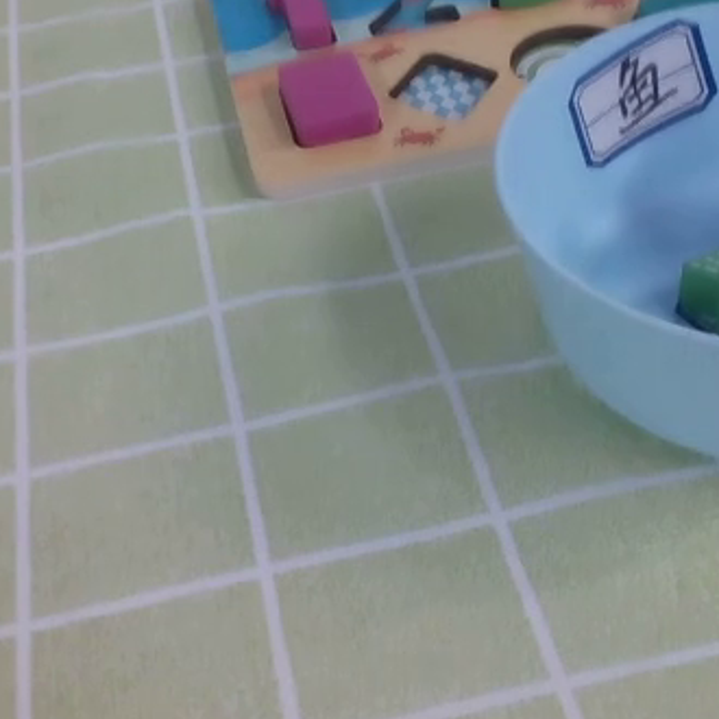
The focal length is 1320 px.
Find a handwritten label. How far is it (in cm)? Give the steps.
Pixel: (656, 81)
Edges: (575, 128), (704, 55)
Size in pixels = √((704 − 575)² + (128 − 55)²) = 148 px
Real size ≈ 3.6 cm
Distance = focal length × real size ÷ size in pixels = 1320 × 3.6 ÷ 148 = 32.1 cm
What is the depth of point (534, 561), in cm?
25.7
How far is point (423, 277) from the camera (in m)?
0.321
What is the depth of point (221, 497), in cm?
27.7
